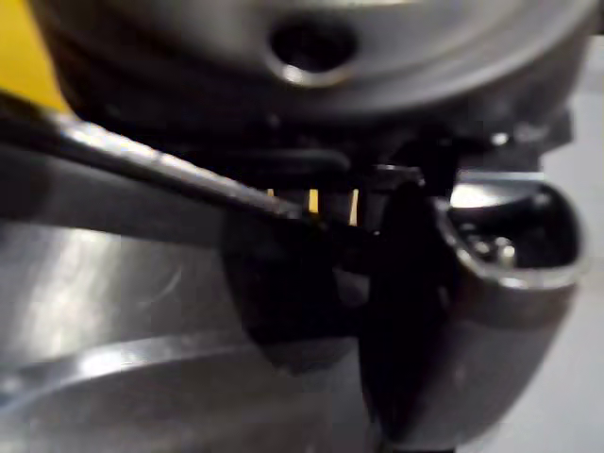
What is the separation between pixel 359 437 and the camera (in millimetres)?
108

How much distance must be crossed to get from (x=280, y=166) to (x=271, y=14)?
0.027 metres

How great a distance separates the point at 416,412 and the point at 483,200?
43 mm

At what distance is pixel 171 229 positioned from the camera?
0.214 feet

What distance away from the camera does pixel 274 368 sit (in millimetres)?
82

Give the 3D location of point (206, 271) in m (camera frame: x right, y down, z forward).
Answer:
(-0.026, 0.007, 0.067)

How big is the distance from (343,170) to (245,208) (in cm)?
2.4

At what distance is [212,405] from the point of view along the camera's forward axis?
3.01 inches

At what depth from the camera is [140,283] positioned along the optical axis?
0.202 ft

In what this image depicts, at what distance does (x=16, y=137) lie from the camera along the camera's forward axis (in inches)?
1.87

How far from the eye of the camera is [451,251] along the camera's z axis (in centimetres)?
4.6

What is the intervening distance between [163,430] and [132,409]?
0.45 inches

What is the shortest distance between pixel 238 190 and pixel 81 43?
33 mm

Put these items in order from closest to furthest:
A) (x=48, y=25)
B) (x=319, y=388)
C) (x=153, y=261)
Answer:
(x=48, y=25)
(x=153, y=261)
(x=319, y=388)

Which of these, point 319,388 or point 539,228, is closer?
point 539,228

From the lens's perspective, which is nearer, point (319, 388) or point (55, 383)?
point (55, 383)

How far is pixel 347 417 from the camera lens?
0.335ft

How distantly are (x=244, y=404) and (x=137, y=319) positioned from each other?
0.042 meters

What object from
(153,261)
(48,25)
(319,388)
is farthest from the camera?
(319,388)

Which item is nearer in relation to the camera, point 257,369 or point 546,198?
point 546,198

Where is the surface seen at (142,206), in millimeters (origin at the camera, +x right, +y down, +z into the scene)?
(-39, -8, 63)

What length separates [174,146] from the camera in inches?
2.39

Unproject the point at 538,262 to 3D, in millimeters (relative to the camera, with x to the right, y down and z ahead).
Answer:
(39, 4, 50)
